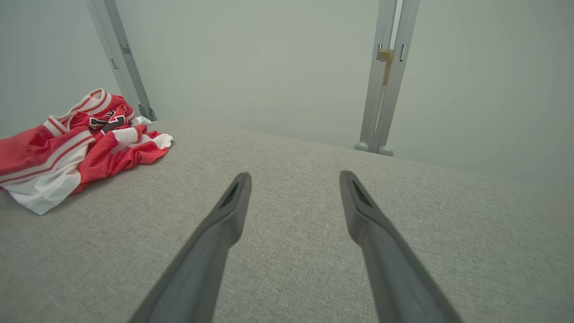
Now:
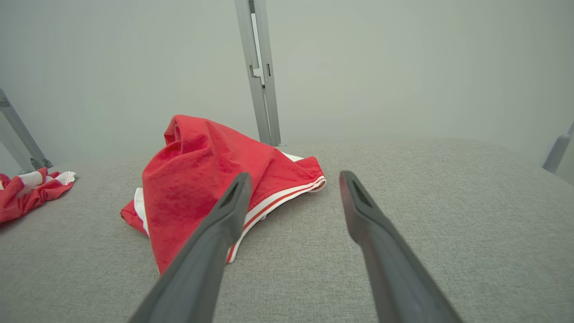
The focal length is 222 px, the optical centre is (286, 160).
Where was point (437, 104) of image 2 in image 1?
out of view
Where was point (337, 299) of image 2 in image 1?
out of view
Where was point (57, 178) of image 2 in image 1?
[154, 140]
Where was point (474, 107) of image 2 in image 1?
out of view
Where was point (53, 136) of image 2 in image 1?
[159, 88]
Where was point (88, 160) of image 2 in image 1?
[185, 124]
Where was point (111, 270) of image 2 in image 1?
hidden
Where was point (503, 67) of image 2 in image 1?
out of view
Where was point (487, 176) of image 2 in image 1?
out of view
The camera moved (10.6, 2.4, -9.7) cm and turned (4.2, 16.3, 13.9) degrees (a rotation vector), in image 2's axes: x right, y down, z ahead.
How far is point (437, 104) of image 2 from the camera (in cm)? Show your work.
Match in image 1: out of view, so can't triangulate
Depth ≈ 66.8 cm
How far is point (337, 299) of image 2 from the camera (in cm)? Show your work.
Match in image 1: out of view, so can't triangulate
Depth ≈ 18.7 cm
